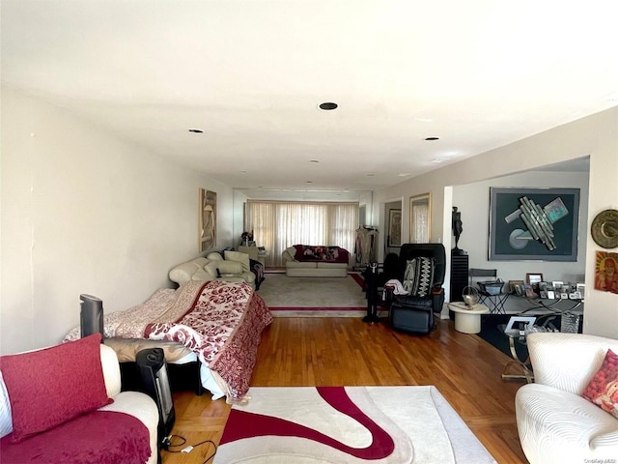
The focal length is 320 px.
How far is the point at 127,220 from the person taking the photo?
3.30 metres

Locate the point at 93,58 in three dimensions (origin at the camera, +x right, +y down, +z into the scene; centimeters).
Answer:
(-106, -85, 156)

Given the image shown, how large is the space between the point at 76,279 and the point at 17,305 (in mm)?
565

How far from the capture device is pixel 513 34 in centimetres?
132

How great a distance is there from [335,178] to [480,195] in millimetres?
2538

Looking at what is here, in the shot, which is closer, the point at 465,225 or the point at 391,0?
the point at 391,0

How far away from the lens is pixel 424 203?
5.63 meters

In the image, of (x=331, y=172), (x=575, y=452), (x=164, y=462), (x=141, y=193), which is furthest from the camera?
(x=331, y=172)

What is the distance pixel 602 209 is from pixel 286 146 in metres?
2.73

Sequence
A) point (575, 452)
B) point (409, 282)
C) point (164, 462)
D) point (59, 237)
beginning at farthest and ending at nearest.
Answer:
1. point (409, 282)
2. point (59, 237)
3. point (164, 462)
4. point (575, 452)

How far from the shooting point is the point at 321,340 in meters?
3.96

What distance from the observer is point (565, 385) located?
2.04m

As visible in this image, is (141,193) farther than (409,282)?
No

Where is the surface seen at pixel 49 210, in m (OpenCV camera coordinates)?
(-1.85, -0.15, 2.26)

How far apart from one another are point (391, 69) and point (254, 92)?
83cm

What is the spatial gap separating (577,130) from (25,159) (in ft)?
12.9

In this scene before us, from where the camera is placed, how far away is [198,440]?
2.18 metres

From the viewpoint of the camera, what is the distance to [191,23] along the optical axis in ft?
4.18

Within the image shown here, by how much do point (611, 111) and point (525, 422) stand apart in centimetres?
212

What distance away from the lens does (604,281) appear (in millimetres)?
2209

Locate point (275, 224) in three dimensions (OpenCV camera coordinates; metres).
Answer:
(-1.05, -0.23, 10.01)

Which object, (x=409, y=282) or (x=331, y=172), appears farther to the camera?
(x=331, y=172)

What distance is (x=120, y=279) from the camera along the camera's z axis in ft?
10.5
